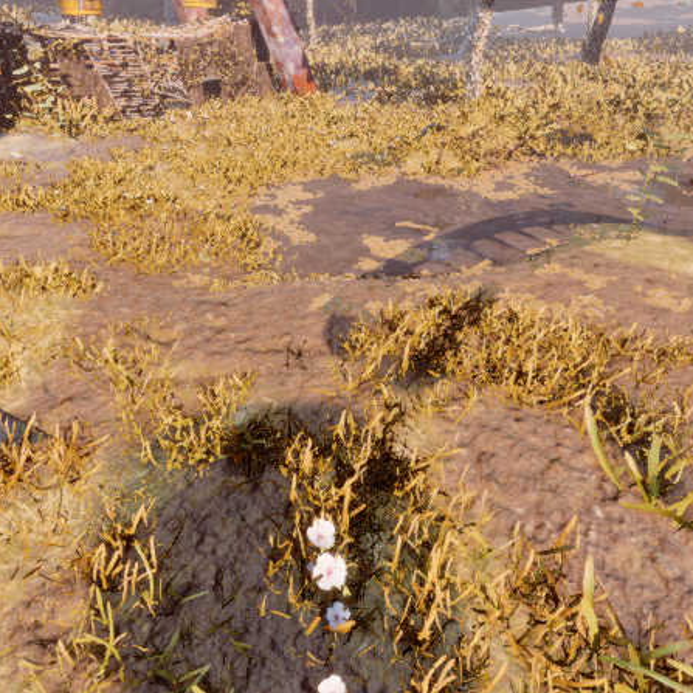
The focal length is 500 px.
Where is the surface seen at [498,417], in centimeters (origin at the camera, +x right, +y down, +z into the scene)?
(175, 79, 571)

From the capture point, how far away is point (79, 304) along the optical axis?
24.5 feet

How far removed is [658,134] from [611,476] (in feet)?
70.8

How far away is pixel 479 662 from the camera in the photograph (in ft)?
11.1

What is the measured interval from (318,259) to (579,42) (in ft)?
199

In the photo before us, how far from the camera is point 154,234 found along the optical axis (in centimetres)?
1001

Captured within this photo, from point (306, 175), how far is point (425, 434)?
12.0 meters

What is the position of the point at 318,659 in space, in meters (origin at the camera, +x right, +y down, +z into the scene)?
(-0.18, 2.18, 3.75)

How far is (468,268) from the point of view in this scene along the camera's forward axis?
10.0m

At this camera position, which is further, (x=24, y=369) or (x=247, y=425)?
(x=24, y=369)

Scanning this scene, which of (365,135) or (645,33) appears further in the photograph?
(645,33)

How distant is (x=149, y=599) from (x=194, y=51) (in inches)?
969

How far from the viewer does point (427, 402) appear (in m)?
5.74

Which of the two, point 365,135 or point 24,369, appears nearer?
point 24,369

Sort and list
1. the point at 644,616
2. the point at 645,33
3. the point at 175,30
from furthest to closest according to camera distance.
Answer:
the point at 645,33 → the point at 175,30 → the point at 644,616

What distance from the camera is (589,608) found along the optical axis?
3.47 meters

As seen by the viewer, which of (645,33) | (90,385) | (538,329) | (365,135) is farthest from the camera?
(645,33)

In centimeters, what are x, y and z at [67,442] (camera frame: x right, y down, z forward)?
(-269, 90, 508)

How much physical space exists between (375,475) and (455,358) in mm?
2032

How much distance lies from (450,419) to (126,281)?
634 cm

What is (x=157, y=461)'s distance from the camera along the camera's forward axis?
5277 millimetres

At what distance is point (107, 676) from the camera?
3.69 m

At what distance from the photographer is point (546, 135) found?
19.4 meters
